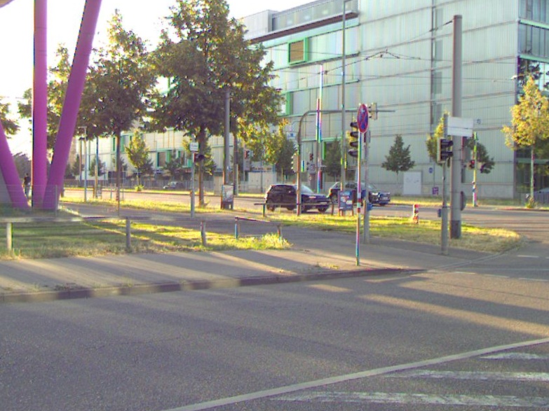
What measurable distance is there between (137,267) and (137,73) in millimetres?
36620

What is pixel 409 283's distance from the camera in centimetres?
1180

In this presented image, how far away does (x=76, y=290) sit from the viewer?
991 cm

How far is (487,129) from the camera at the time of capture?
80616 millimetres

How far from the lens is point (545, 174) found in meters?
83.5

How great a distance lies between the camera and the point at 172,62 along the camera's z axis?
37.1 m

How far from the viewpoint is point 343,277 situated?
1257 cm

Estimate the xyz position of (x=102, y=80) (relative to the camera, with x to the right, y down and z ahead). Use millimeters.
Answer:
(-12332, -8568, 47877)

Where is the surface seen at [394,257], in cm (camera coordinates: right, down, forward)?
(262, 113, 1637)

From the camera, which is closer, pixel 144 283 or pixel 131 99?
pixel 144 283

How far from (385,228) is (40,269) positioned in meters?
14.0

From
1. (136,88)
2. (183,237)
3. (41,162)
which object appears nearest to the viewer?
(183,237)

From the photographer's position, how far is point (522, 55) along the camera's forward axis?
79.7 metres

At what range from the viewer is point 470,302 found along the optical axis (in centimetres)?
1001

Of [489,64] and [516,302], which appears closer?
[516,302]

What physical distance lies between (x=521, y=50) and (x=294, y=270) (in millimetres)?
73224

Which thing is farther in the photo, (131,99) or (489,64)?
(489,64)

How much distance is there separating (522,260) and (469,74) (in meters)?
69.3

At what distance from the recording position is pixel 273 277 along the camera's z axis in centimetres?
1227

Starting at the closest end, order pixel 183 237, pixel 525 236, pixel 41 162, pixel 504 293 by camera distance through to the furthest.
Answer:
pixel 504 293 → pixel 183 237 → pixel 525 236 → pixel 41 162

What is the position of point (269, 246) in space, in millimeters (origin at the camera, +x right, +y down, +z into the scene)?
(-171, 915, 16303)

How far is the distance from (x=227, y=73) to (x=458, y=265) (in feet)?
81.2

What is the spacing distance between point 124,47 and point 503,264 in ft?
124
